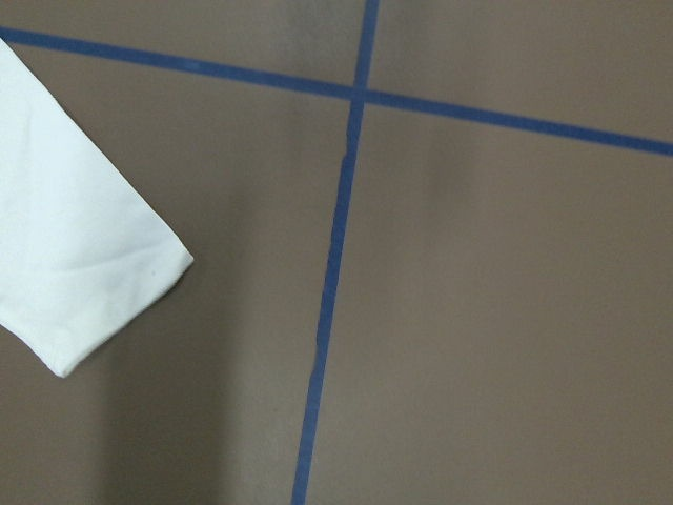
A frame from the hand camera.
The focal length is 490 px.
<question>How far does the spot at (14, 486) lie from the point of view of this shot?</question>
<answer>33.8 centimetres</answer>
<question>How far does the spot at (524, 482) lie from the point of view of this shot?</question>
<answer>36.1 centimetres</answer>
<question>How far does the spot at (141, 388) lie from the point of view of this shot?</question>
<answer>34.3 centimetres</answer>
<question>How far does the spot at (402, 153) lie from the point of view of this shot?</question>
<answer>35.4 centimetres</answer>
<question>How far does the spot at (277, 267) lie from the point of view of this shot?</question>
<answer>34.9 centimetres</answer>
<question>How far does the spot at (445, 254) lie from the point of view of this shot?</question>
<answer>35.6 centimetres</answer>
